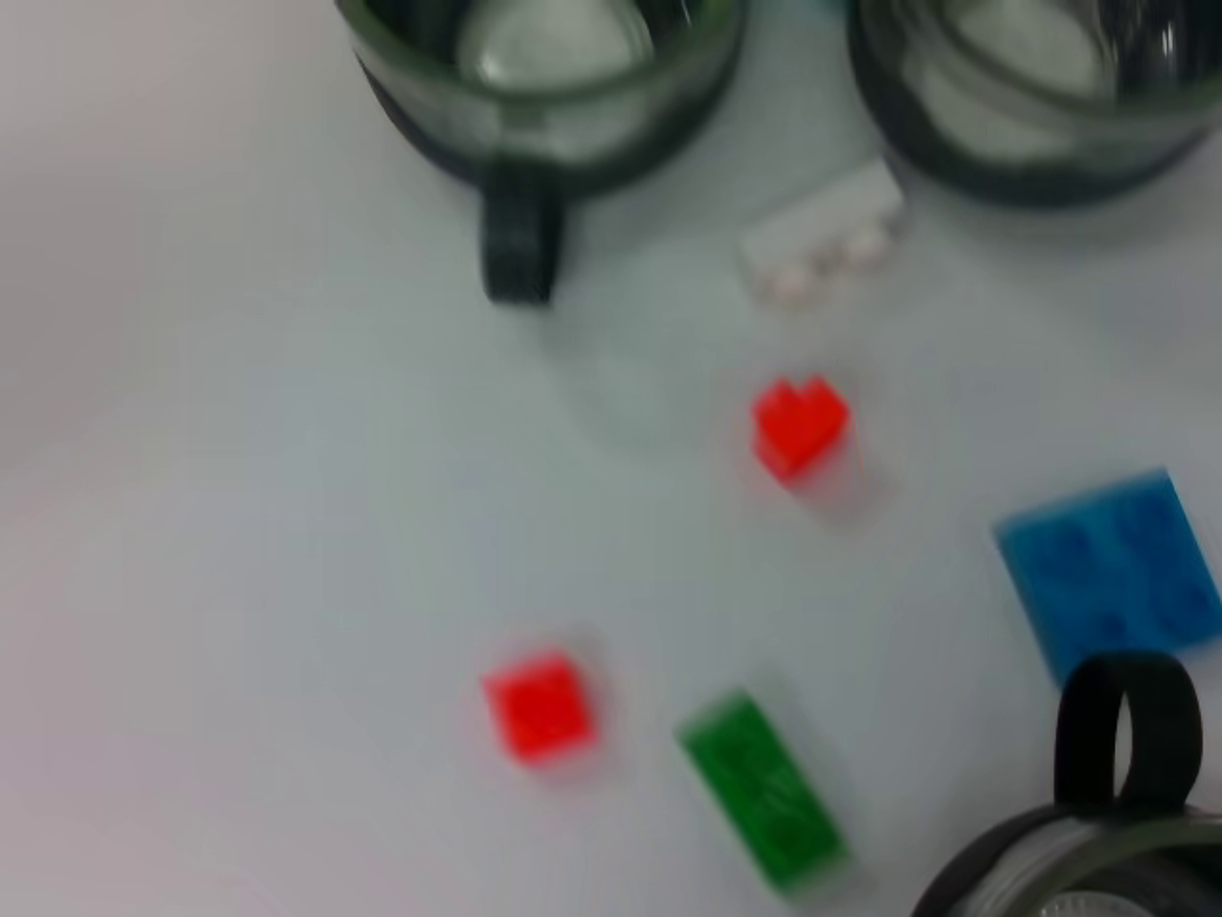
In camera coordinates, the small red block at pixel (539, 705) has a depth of 0.219 m.
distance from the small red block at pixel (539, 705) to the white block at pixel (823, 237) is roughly 0.109 m
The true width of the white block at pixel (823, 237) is 0.016 m.
